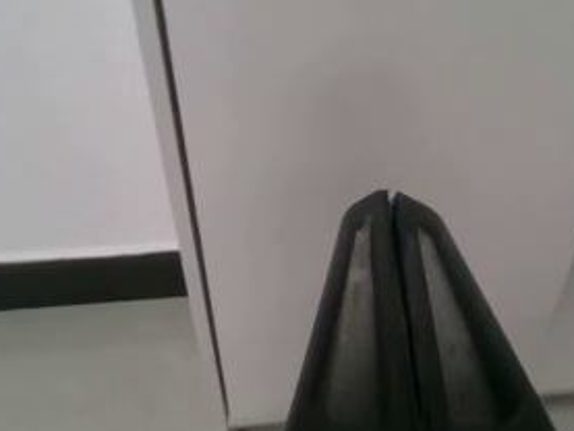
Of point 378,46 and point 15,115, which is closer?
point 378,46

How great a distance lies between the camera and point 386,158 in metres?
0.395

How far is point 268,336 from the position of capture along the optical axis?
19.39 inches

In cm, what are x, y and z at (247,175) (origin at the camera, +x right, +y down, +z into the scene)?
(-2.1, -2.2, 38.9)

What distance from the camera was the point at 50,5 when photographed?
63.0cm

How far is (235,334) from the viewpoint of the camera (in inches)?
19.12

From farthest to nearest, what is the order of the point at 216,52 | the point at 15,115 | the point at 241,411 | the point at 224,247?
the point at 15,115, the point at 241,411, the point at 224,247, the point at 216,52

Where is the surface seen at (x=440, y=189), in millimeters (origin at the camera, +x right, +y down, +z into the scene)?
(95, -16, 416)

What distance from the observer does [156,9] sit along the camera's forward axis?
0.318m

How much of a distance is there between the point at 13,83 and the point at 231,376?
36.6 cm

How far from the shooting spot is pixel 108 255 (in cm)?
83.2

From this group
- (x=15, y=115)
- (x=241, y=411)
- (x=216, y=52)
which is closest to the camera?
(x=216, y=52)

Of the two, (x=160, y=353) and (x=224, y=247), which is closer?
(x=224, y=247)

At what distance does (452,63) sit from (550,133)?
86mm

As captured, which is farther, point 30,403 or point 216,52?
point 30,403

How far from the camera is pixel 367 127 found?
378mm

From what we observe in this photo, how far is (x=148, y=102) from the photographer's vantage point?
0.701 m

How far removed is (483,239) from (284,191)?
14.7 cm

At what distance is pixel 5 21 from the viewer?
63.6 cm

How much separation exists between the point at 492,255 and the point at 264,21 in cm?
23.8

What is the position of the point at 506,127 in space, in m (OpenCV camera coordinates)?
(0.128, -0.051, 0.391)

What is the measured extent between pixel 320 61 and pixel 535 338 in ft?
1.077
